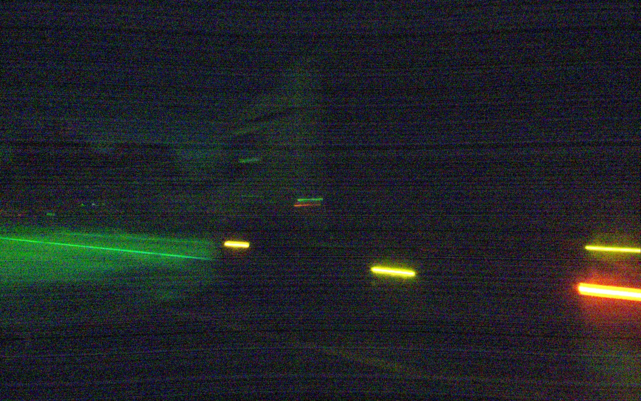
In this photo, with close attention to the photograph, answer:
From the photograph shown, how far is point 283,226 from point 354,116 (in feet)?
6.42

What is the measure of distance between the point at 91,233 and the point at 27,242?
5860 millimetres

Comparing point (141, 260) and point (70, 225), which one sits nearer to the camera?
point (141, 260)

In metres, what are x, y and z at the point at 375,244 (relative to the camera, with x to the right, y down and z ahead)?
(0.82, 0.54, 4.90)

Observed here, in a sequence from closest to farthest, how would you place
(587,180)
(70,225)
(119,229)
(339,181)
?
(587,180), (339,181), (119,229), (70,225)

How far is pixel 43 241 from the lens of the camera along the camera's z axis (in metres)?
15.4

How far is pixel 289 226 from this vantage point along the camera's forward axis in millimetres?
5042

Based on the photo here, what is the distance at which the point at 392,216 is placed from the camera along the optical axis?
413cm

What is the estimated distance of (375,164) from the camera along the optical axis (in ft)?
17.7

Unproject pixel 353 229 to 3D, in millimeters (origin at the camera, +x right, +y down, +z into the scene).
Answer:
(459, 305, 4582)

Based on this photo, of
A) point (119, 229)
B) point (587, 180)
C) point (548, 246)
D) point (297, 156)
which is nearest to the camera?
point (587, 180)

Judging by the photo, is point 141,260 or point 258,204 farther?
point 141,260

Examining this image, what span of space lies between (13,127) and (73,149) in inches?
194

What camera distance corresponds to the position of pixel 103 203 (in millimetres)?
22423

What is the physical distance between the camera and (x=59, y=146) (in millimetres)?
32274

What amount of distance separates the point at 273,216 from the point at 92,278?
4.53 metres

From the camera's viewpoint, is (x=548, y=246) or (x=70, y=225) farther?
(x=70, y=225)

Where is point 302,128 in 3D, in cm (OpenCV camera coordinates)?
(-27, -114, 497)

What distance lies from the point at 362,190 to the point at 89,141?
39.7 m

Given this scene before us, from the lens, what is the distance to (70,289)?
5.97 meters

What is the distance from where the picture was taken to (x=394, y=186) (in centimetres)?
412

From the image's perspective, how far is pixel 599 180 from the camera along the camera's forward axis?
3038 millimetres

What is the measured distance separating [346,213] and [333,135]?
1103mm
